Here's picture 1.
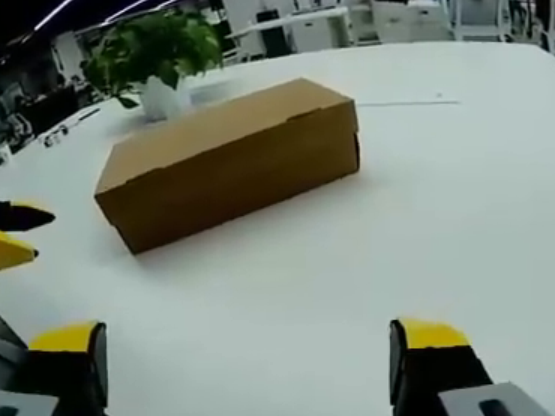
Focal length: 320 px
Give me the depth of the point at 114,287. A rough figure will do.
12 inches

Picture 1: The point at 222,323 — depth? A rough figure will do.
10 inches

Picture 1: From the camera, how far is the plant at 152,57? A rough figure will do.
25 inches

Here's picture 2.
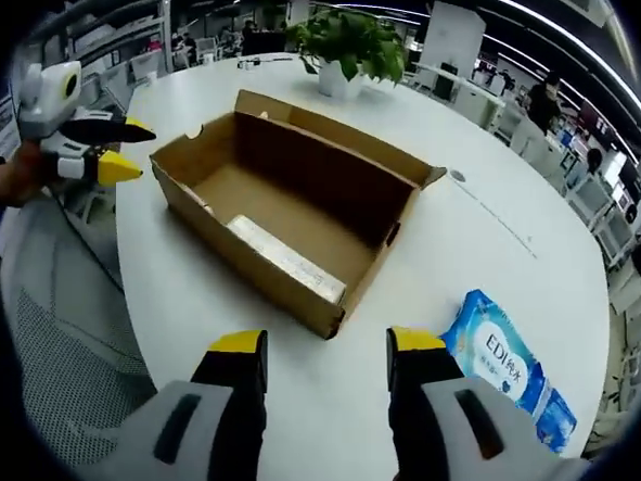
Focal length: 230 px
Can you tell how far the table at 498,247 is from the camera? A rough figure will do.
12 inches

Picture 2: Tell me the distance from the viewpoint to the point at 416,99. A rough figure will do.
29 inches

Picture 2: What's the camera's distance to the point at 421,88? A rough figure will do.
122 inches

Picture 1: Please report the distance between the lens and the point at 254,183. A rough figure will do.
13 inches

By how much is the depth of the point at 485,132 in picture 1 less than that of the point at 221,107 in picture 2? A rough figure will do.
5 inches

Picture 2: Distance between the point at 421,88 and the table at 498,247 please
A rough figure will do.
164 inches

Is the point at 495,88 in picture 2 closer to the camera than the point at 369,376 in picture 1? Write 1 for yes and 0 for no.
0

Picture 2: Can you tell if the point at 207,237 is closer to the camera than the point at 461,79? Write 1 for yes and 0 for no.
1

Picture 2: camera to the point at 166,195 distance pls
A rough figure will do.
10 inches

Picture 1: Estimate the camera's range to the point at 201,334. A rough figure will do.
9 inches

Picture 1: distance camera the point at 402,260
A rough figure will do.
10 inches

